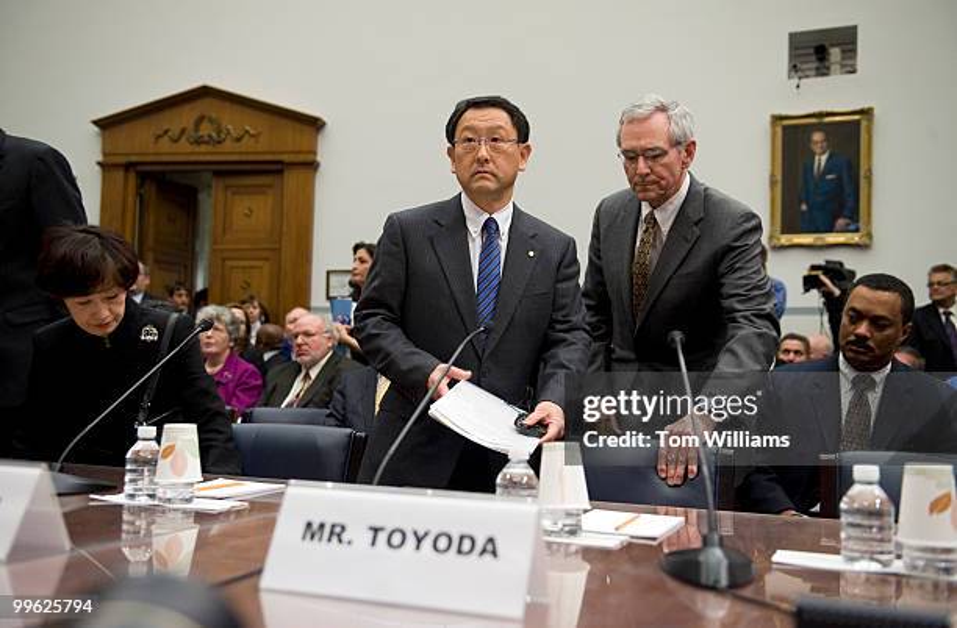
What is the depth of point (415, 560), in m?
1.025
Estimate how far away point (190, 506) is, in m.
1.688
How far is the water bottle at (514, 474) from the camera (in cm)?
150.7
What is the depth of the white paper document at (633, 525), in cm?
160.6
